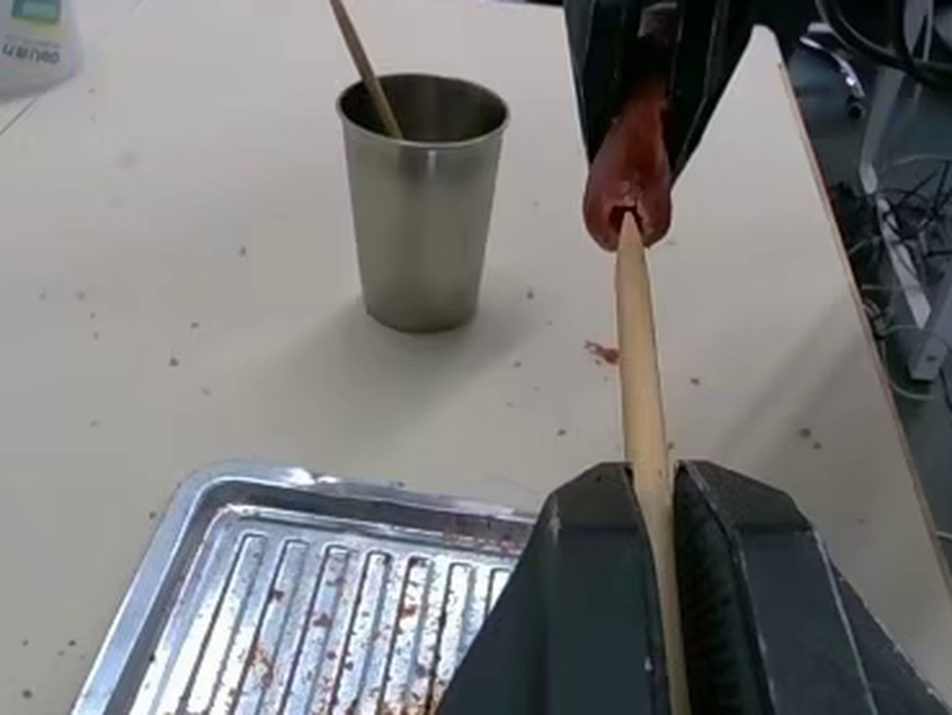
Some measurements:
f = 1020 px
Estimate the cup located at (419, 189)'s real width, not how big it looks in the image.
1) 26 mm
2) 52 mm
2)
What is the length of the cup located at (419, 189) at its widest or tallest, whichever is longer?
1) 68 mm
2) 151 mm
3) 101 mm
3)
